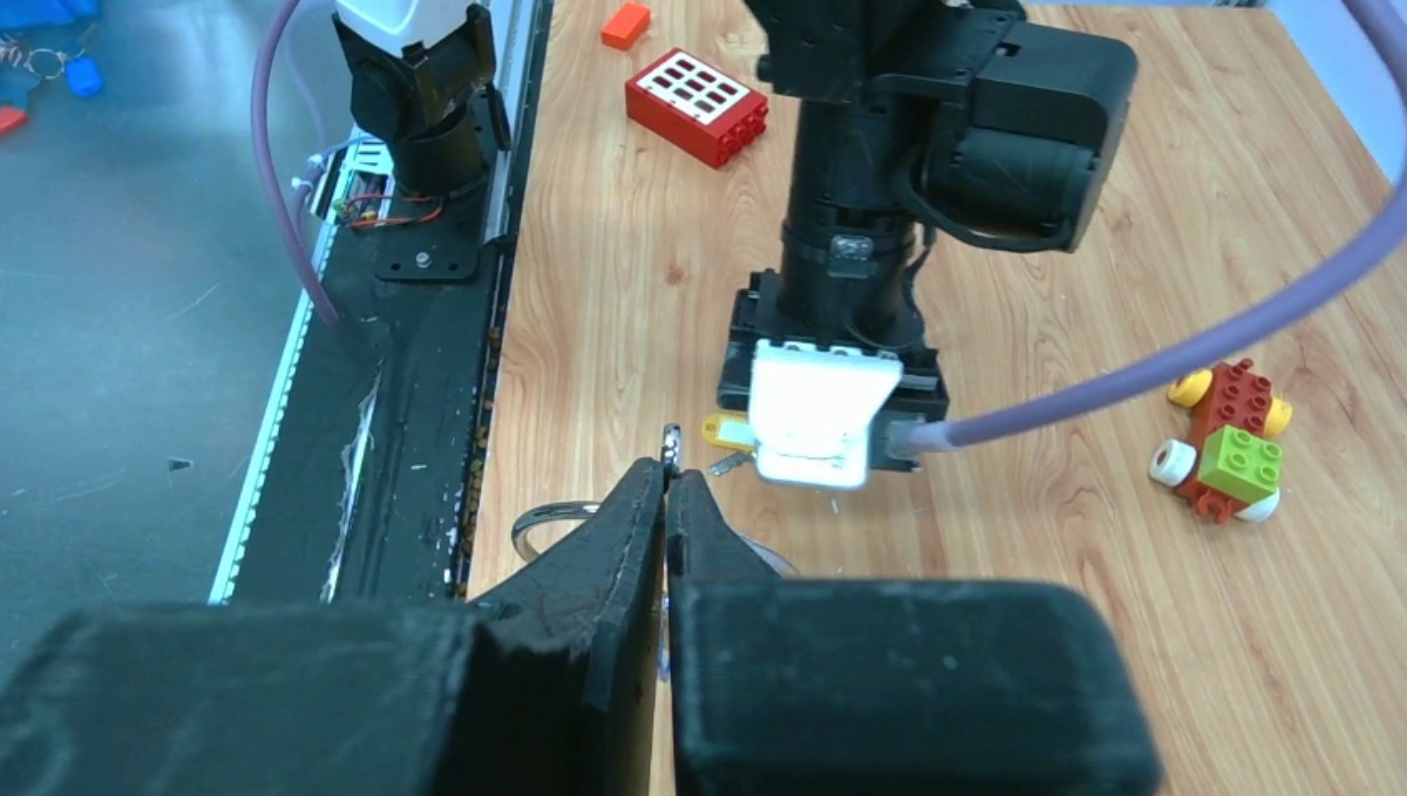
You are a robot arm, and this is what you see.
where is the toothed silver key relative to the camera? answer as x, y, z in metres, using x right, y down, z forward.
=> (0.018, 0.043, 0.435)
